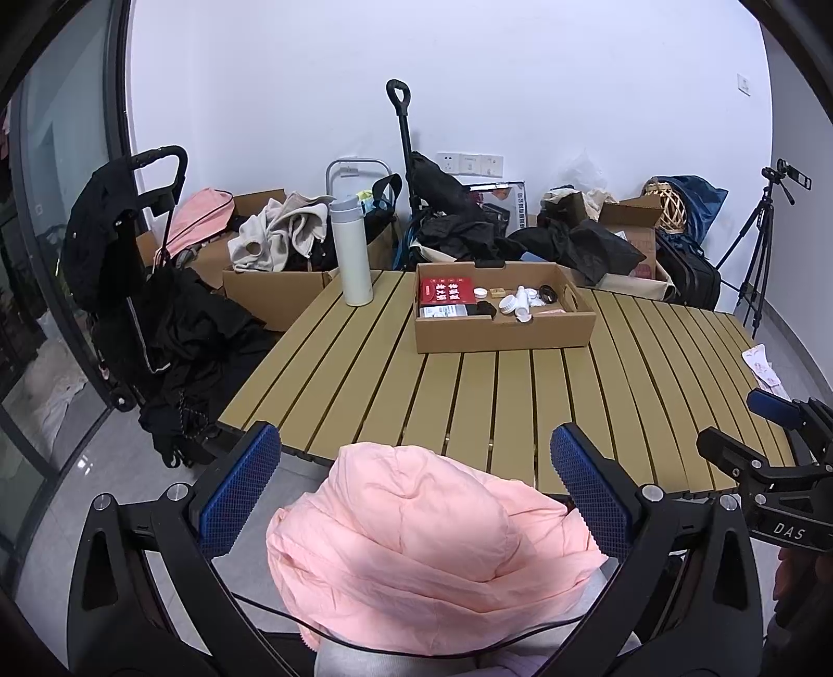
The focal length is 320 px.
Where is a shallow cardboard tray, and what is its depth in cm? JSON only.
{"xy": [503, 326], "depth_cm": 49.6}
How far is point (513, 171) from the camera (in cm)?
105.6
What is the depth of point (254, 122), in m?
1.116
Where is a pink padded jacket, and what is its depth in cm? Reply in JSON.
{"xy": [432, 547], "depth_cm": 22.4}
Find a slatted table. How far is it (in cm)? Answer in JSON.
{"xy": [469, 396], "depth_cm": 45.5}
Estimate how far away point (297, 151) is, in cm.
117.8
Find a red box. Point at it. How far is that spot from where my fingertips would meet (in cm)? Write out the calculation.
Where the fingertips would meet: pixel (413, 415), depth ≈ 13.1 cm
Red box: pixel (446, 290), depth ≈ 62.8 cm
Forward = object depth − fingertip depth = 62.8 − 13.1 = 49.7 cm
Right of the fingertips ≈ 6.6 cm
Down from the fingertips ≈ -11.5 cm
Total distance = √(forward² + right² + down²) = √(49.7² + 6.6² + (-11.5)²) = 51.4 cm
